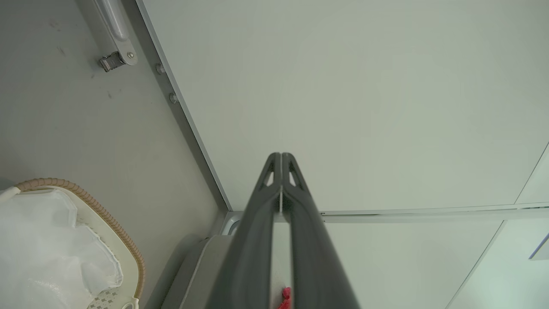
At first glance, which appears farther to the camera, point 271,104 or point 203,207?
point 203,207

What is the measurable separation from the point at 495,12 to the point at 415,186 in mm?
532

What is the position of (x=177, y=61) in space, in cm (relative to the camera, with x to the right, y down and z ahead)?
(-28.5, -25.2, 60.7)

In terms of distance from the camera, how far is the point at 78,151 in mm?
427

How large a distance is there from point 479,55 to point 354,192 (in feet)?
1.770

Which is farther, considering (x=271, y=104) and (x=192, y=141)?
(x=192, y=141)

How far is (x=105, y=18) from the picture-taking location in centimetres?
43.5

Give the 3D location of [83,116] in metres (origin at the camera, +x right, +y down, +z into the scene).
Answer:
(-0.422, -0.067, 0.443)

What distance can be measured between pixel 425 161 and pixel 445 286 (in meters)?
0.821

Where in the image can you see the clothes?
(287, 301)

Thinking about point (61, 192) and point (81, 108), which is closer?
point (61, 192)

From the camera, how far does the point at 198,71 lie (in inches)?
24.18

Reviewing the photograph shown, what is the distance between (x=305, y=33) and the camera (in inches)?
20.56

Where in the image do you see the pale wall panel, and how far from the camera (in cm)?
[364,107], 60.2 cm

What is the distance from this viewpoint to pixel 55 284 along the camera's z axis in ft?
1.048

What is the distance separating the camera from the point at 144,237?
0.567 m

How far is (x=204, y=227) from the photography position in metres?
0.850

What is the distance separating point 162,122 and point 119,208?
0.290 m

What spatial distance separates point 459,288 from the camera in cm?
97.9
